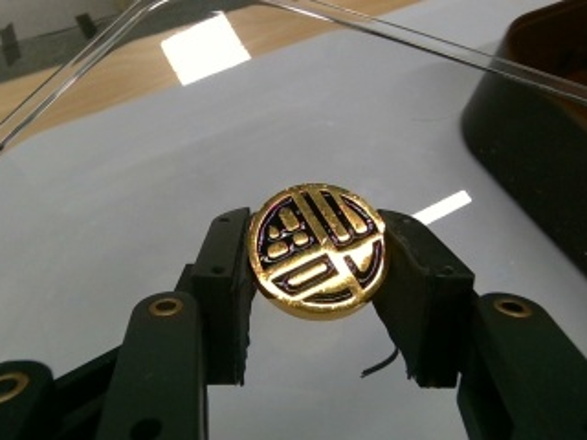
please estimate depth for the spot at pixel (11, 239)
Roughly is fine. Answer in a sentence. Answer: The spot at pixel (11, 239) sits about 22 centimeters away.
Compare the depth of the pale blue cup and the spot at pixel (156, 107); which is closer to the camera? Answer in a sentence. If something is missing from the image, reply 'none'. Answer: none
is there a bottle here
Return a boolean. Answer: false
